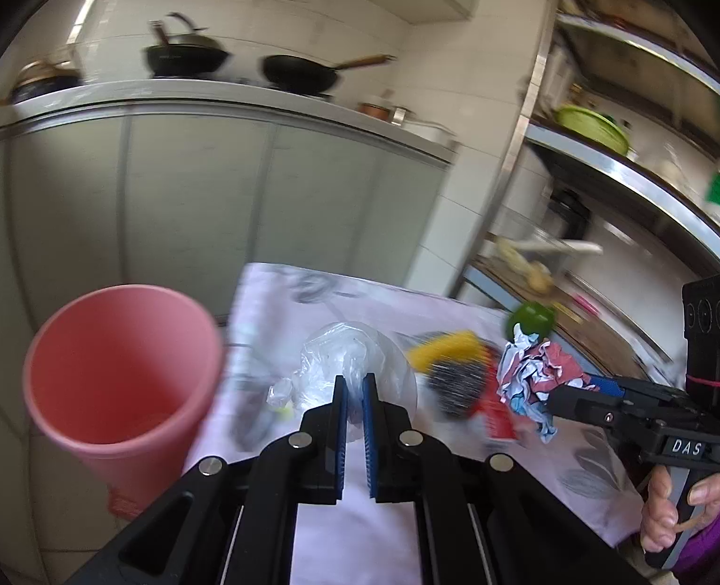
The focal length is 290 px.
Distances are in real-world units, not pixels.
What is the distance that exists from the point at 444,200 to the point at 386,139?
0.416 m

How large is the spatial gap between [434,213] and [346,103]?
28.66 inches

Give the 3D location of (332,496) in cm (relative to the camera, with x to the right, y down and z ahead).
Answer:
(-0.7, 5.3, 6.2)

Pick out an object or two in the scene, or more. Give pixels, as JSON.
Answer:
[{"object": "crinkled clear plastic bag", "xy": [332, 363]}]

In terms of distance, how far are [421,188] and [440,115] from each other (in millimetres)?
404

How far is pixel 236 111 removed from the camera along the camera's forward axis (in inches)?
22.97

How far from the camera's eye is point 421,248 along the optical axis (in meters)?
1.307

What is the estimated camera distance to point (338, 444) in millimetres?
80

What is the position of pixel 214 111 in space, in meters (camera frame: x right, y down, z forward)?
(-0.354, -0.455, 0.551)

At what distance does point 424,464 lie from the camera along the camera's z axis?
0.065 m

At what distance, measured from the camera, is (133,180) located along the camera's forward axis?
0.516 meters

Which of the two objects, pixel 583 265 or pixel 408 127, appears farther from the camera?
pixel 408 127

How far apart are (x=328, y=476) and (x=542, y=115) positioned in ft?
2.664

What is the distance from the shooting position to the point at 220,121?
57.5 centimetres

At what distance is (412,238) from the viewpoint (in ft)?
4.110

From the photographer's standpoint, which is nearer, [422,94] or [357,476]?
[357,476]

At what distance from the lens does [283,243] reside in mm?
900

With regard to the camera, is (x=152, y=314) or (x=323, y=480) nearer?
(x=323, y=480)
